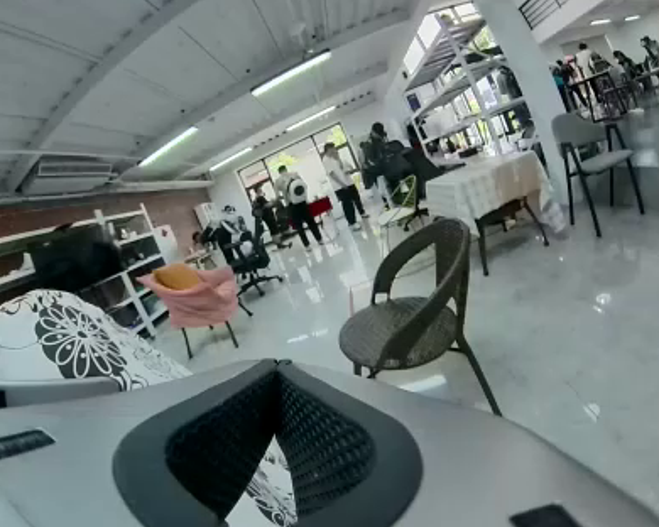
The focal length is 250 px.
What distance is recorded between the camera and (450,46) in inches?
84.71

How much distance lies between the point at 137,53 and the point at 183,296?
2.351 metres

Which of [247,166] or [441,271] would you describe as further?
[247,166]

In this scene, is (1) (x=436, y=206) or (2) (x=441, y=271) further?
(1) (x=436, y=206)

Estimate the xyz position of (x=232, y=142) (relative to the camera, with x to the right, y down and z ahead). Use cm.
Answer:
(-189.0, -240.6, 445.0)

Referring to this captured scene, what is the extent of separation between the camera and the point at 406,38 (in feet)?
10.679

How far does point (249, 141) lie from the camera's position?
453.2 centimetres

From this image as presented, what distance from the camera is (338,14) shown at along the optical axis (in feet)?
7.622

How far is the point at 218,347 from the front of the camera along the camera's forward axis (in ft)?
6.874

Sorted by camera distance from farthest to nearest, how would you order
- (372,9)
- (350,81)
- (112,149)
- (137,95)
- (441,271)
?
(350,81) > (112,149) > (372,9) > (137,95) > (441,271)

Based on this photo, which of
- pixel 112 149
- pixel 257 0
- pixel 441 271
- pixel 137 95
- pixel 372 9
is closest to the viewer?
pixel 441 271

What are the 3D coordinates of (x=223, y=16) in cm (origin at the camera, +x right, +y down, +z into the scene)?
(-90.6, -234.5, 160.9)

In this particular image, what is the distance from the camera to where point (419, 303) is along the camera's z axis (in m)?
1.007

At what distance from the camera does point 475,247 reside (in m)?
2.076

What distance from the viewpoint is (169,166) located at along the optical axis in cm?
427.3

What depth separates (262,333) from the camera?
2.103 meters

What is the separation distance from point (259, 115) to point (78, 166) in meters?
3.359

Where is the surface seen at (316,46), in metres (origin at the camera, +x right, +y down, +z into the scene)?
(-0.057, -2.998, 2.817)

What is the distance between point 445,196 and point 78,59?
10.428 feet

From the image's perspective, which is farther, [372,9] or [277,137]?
[277,137]

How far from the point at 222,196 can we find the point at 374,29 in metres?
4.138

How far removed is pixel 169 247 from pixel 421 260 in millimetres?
3961

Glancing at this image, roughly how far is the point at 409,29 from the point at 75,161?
5411 millimetres
